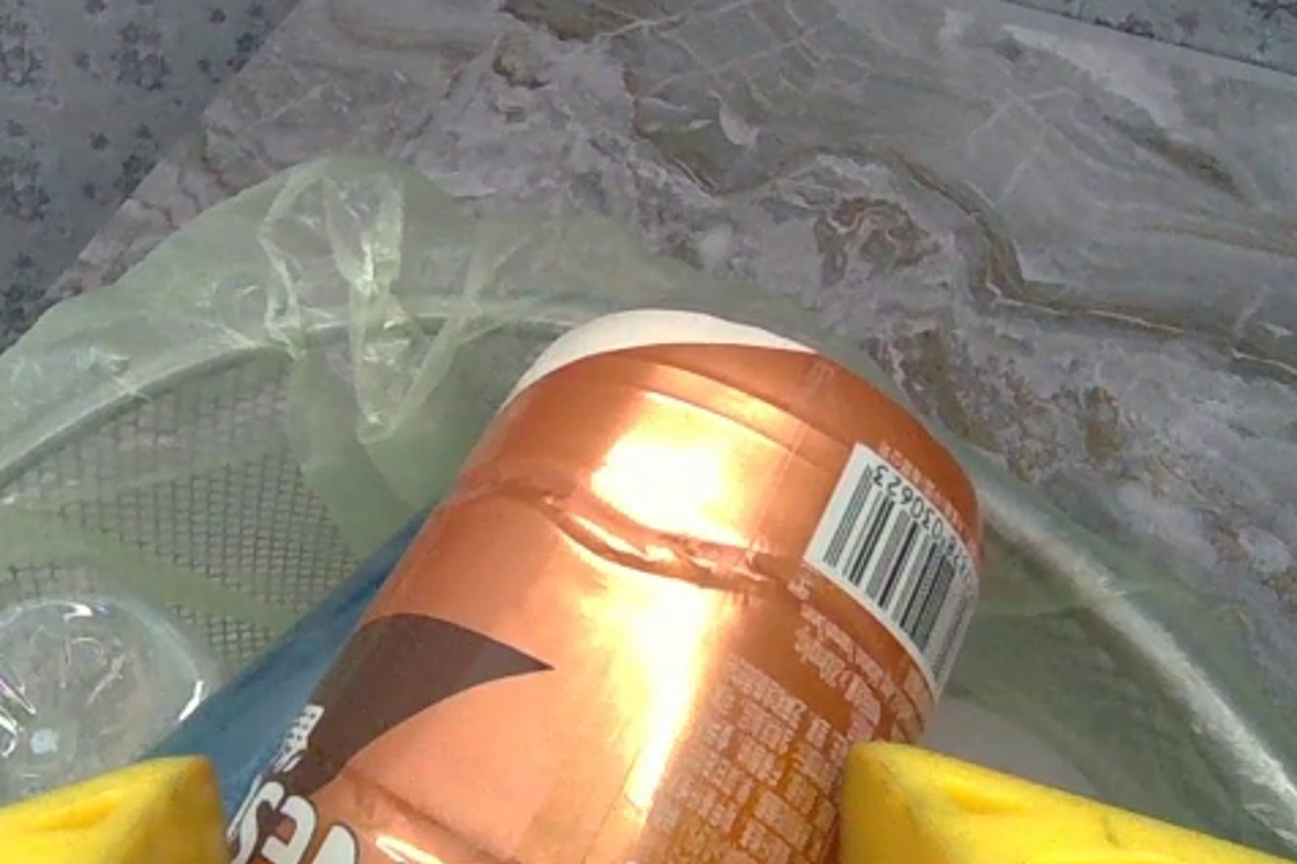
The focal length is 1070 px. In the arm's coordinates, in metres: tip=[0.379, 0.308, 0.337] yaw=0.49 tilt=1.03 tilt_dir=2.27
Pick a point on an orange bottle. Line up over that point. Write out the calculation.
Orange bottle: at (649, 677)
Spot straight below the gripper: (530, 807)
Gap right in the image: about 0.014 m
Gap up in the image: about 0.007 m
Image right, in the arm's axes = (cos(yaw), sin(yaw)) = (cos(0.49), sin(0.49)) = (0.882, 0.471)
Image up, in the arm's axes = (-sin(yaw), cos(yaw)) = (-0.471, 0.882)
Move = gap right * image right + gap up * image up = 0.014 * (0.882, 0.471) + 0.007 * (-0.471, 0.882) = (0.009, 0.013) m
New position = tip + move = (0.379, 0.308) + (0.009, 0.013) = (0.388, 0.321) m
Length of the move = sqrt(0.009^2 + 0.013^2) = 0.016 m
Lined up before moving (within 0.02 m)? 0.016 < 0.02, so yes
